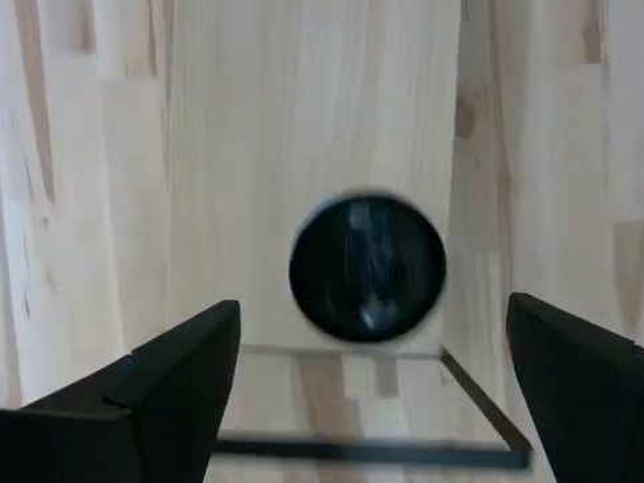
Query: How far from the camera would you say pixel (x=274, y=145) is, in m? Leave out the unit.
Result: 0.305
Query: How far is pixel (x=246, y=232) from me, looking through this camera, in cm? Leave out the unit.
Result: 30.8
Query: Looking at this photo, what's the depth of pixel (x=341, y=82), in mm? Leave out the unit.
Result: 303
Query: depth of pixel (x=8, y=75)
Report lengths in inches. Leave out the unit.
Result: 13.6
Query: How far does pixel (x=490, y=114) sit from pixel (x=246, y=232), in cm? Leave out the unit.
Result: 21.5
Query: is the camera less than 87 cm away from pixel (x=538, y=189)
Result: Yes
